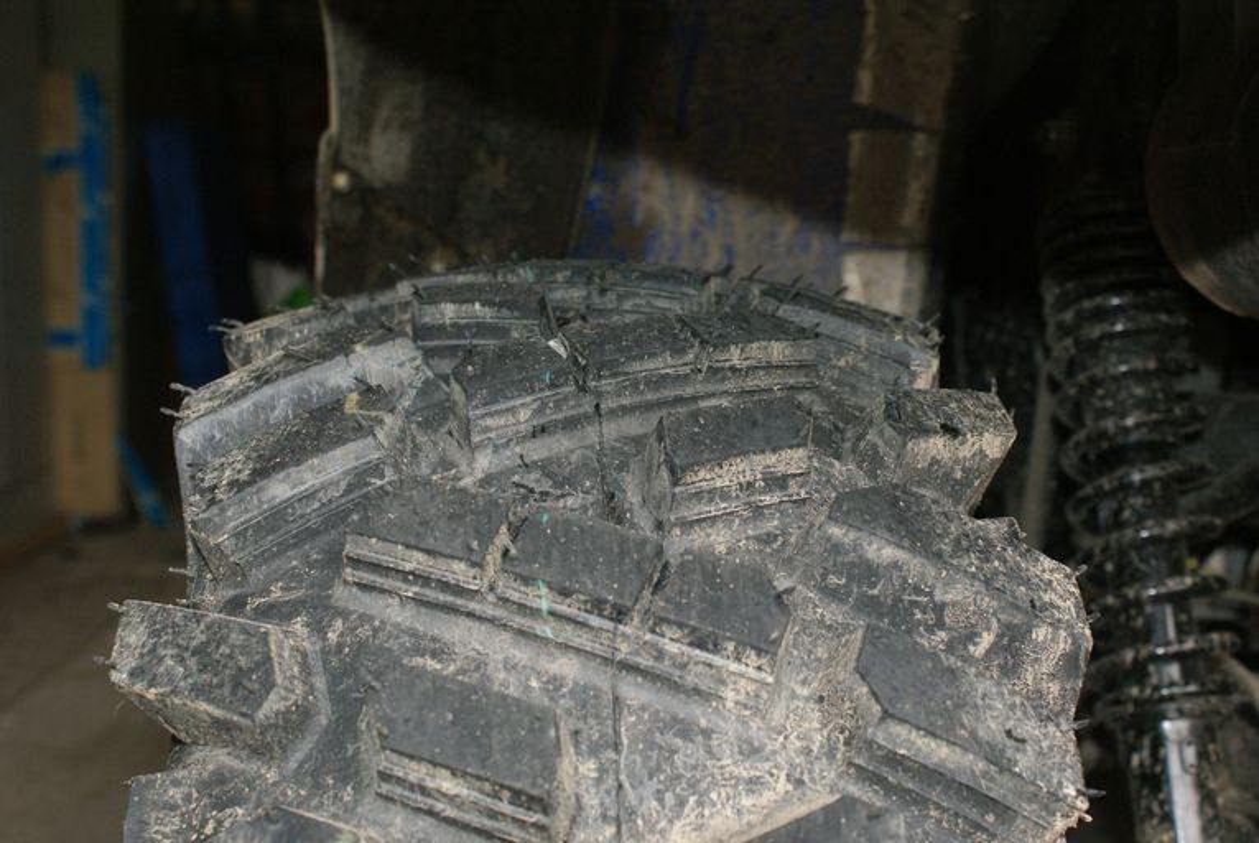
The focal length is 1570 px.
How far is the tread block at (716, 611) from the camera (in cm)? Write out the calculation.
Edges: (655, 583), (785, 628)
Real size ~ 3.8 cm
Size in the image = sqrt((785 - 655)**2 + (628 - 583)**2) = 138 px
Distance = focal length * real size / size in the image = 1570 * 3.8 / 138 = 43.2 cm
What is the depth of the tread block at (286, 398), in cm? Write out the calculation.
Edges: (174, 456), (411, 341)
Real size ~ 8.8 cm
Size in the image = sqrt((411 - 174)**2 + (456 - 341)**2) = 263 px
Distance = focal length * real size / size in the image = 1570 * 8.8 / 263 = 52.5 cm
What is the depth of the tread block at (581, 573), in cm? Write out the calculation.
Edges: (508, 551), (651, 586)
Real size ~ 4.1 cm
Size in the image = sqrt((651 - 508)**2 + (586 - 551)**2) = 147 px
Distance = focal length * real size / size in the image = 1570 * 4.1 / 147 = 43.8 cm
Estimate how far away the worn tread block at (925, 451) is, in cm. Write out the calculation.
Edges: (852, 446), (1012, 446)
Real size ~ 5.2 cm
Size in the image = 1012 - 852 = 160 px
Distance = focal length * real size / size in the image = 1570 * 5.2 / 160 = 51.0 cm
